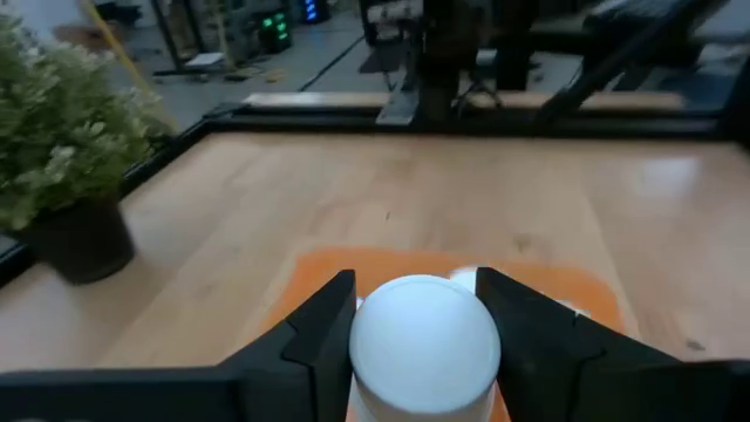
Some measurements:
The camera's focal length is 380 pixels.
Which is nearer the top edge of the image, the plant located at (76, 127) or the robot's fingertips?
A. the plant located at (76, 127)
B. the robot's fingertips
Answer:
A. the plant located at (76, 127)
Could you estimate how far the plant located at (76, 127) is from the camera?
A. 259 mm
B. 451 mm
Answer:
A. 259 mm
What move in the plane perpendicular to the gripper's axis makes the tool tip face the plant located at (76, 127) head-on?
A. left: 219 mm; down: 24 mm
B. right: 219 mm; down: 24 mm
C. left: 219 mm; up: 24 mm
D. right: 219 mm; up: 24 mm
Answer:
C. left: 219 mm; up: 24 mm
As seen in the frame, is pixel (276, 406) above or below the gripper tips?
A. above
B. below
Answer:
B. below
